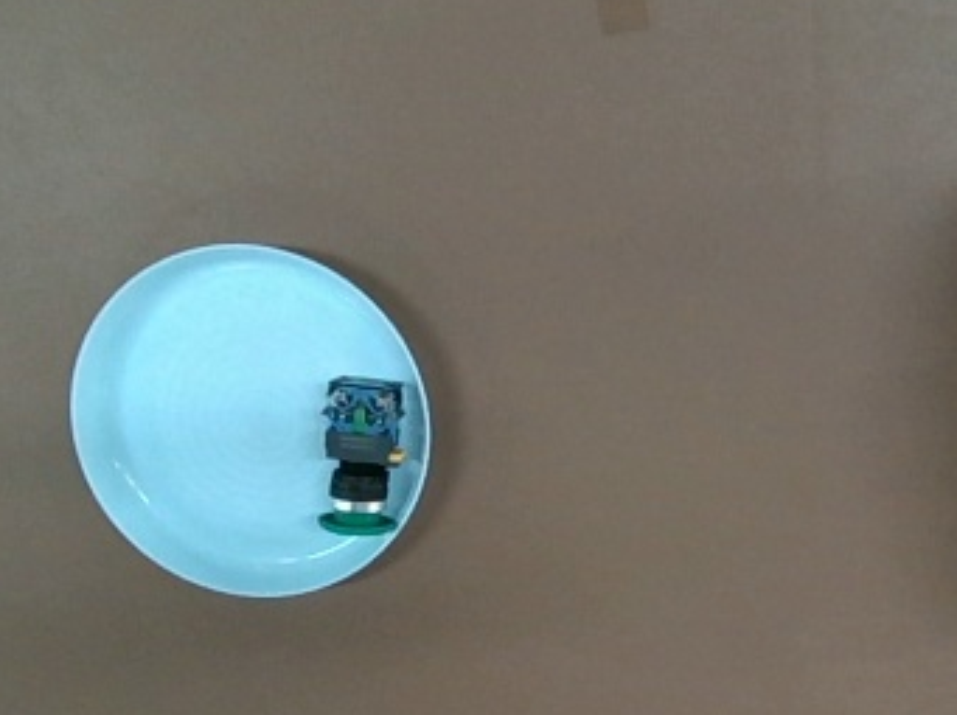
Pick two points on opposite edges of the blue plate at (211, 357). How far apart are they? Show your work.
Real size: about 18.4 cm
Opposite edges: (249, 245), (249, 595)
Apparent size = 595 - 245 = 350 px
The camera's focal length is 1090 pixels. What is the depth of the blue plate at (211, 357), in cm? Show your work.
Depth = focal length * real size / apparent size = 1090 * 18.4 / 350 = 57.3 cm
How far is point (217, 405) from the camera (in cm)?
56.9
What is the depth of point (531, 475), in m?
0.578
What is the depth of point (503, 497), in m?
0.581
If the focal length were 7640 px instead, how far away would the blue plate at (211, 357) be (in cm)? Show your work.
Depth = focal length * real size / apparent size = 7640 * 18.4 / 350 = 401.6 cm
